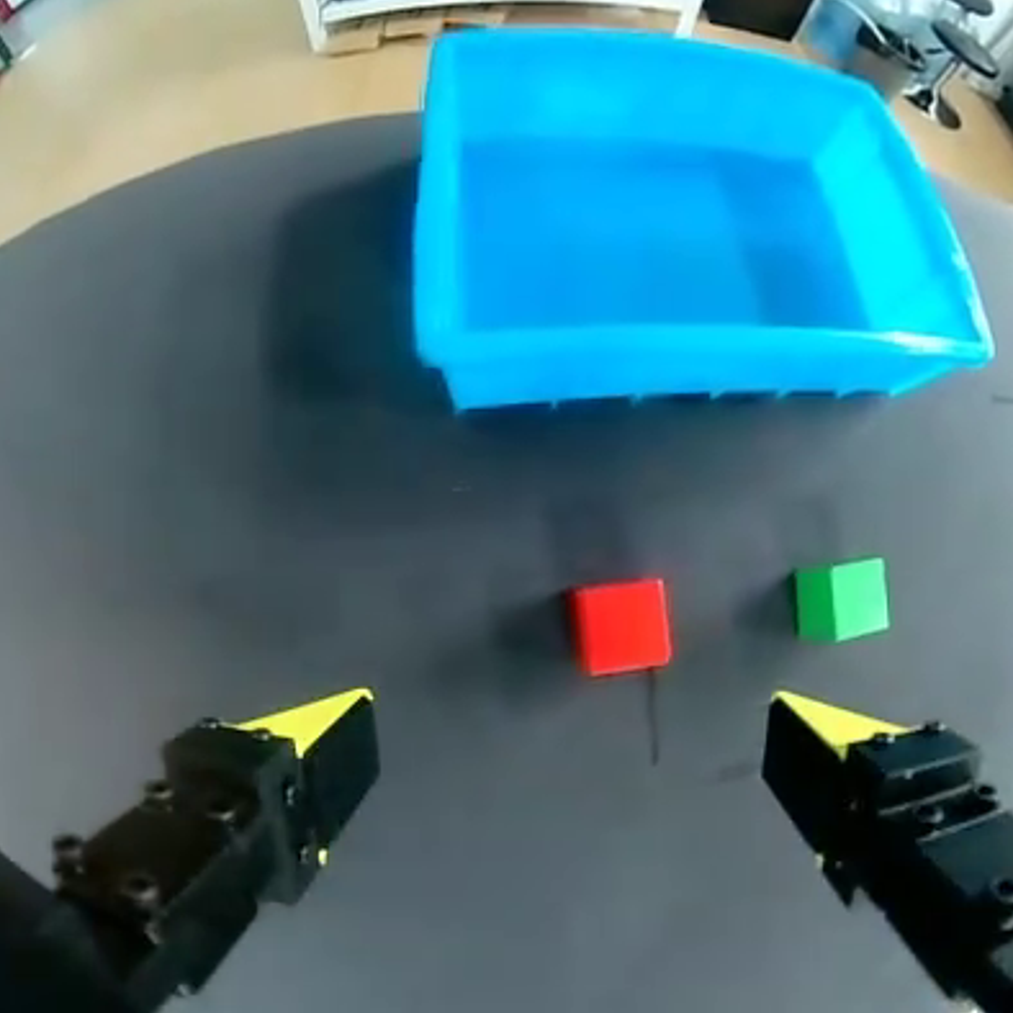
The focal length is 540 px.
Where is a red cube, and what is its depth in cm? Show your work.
Pixel: (623, 626)
Endpoints: (576, 633), (667, 621)
Apparent size = √((667 − 576)² + (633 − 621)²) = 92 px
Physical size ≈ 3.2 cm
Depth = focal length × physical size ÷ apparent size = 540 × 3.2 ÷ 92 = 18.8 cm
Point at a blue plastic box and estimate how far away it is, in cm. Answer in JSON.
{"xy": [656, 214], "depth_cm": 23.5}
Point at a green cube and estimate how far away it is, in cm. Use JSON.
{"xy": [844, 595], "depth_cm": 19.0}
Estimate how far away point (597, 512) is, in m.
0.215
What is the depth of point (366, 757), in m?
0.099
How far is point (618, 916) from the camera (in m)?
0.189
